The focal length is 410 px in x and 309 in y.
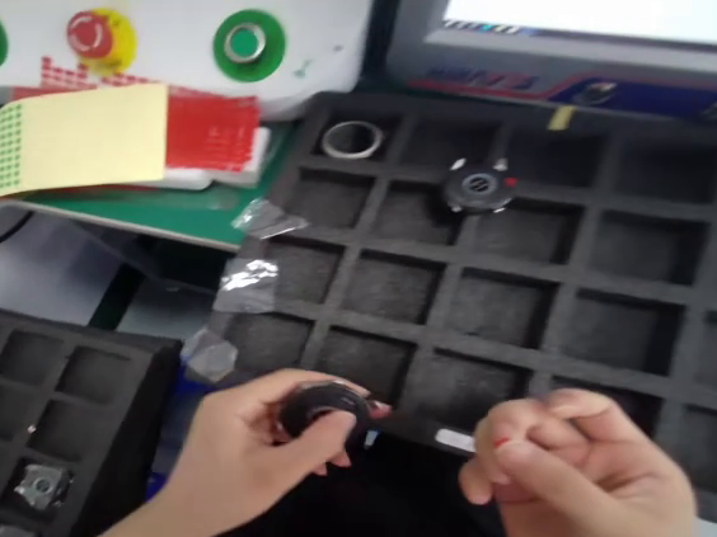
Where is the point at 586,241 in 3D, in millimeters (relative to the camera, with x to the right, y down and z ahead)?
(136, -19, 305)

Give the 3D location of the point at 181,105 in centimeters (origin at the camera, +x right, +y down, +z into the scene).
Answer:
(-14.5, -17.7, 33.4)

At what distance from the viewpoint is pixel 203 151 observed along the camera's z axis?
12.74 inches

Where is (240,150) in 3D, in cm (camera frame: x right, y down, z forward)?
(-9.4, -12.4, 32.8)

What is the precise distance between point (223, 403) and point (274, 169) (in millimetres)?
238

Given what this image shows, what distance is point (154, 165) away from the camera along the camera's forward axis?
0.32m

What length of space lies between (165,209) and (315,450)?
11.93 inches

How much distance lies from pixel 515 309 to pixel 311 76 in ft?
0.90

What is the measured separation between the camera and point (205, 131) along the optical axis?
330 mm

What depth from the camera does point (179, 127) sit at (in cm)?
32.9

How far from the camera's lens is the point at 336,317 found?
0.881ft

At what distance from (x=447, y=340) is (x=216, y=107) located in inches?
11.60

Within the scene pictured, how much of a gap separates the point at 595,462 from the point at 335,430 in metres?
0.11

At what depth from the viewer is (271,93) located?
34.0 cm

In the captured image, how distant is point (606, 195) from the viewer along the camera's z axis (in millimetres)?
317

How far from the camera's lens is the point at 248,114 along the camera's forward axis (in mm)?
337

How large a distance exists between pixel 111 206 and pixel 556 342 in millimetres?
373

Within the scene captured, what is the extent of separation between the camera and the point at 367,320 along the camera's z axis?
0.882 feet
